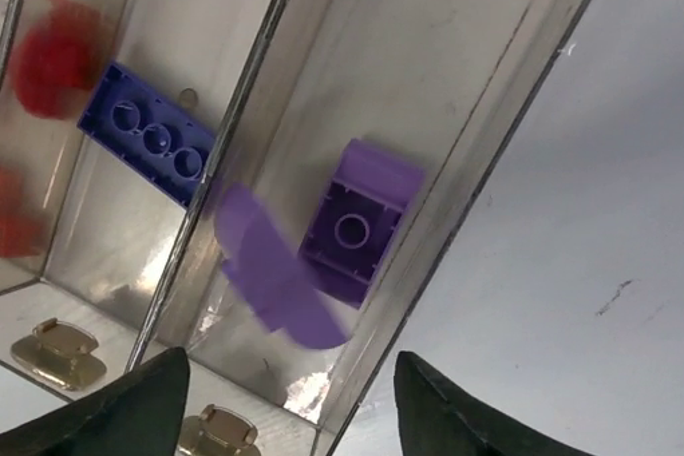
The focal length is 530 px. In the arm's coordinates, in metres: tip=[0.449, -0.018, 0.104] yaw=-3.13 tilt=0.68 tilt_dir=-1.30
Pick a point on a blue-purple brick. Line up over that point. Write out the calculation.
Blue-purple brick: at (153, 129)
Where the gripper would land: (322, 319)
Error right in the image ≈ -0.075 m
Error up in the image ≈ 0.072 m
Image right, in the arm's axes = (cos(yaw), sin(yaw)) = (cos(-3.13), sin(-3.13)) = (-1.000, -0.012)
Image up, in the arm's axes = (-sin(yaw), cos(yaw)) = (0.012, -1.000)
Move = error right · image right + error up · image up = -0.075 · (-1.000, -0.012) + 0.072 · (0.012, -1.000) = (0.076, -0.071) m
New position = tip + move = (0.449, -0.018) + (0.076, -0.071) = (0.525, -0.089) m
Length of the move = √(0.076² + (-0.071)²) = 0.104 m
Already lined up (within 0.02 m)? 0.104 ≥ 0.02, so no
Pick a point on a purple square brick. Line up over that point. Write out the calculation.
Purple square brick: at (360, 219)
Where the gripper would land: (322, 319)
Error right in the image ≈ 0.012 m
Error up in the image ≈ 0.036 m
Image right, in the arm's axes = (cos(yaw), sin(yaw)) = (cos(-3.13), sin(-3.13)) = (-1.000, -0.012)
Image up, in the arm's axes = (-sin(yaw), cos(yaw)) = (0.012, -1.000)
Move = error right · image right + error up · image up = 0.012 · (-1.000, -0.012) + 0.036 · (0.012, -1.000) = (-0.012, -0.036) m
New position = tip + move = (0.449, -0.018) + (-0.012, -0.036) = (0.437, -0.054) m
Length of the move = √((-0.012)² + (-0.036)²) = 0.038 m
Already lined up (within 0.02 m)? 0.038 ≥ 0.02, so no
